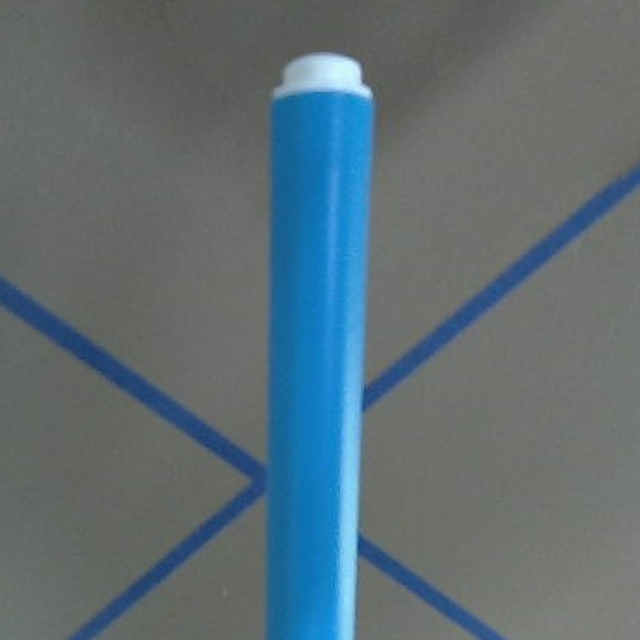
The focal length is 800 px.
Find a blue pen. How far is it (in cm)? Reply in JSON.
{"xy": [323, 108], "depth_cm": 10.9}
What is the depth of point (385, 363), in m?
0.346
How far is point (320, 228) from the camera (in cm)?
11.2
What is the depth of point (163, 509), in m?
0.379
